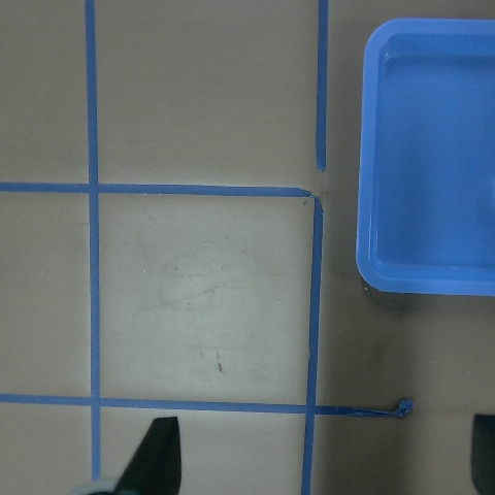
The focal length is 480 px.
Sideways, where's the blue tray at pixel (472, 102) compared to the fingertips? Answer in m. 0.174 m to the right
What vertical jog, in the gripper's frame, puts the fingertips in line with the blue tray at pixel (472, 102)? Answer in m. 0.173 m up
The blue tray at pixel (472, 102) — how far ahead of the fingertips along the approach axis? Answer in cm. 35.0 cm
